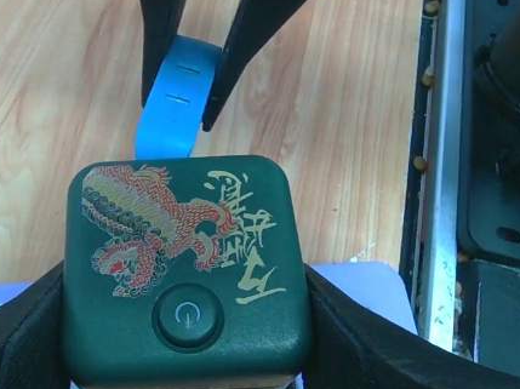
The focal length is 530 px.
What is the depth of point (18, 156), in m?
0.238
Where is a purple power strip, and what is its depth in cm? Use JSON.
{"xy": [369, 281], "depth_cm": 18.1}
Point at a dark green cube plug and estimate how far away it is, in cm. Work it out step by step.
Pixel: (187, 338)
Edge pixels: (64, 293), (304, 280)
Size in the image = √((304 - 64)² + (293 - 280)²) = 240 px
Real size ≈ 5.4 cm
Distance from the camera = focal length · real size / size in the image = 530 · 5.4 / 240 = 11.9 cm
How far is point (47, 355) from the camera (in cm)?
11.0
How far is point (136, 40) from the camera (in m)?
0.272
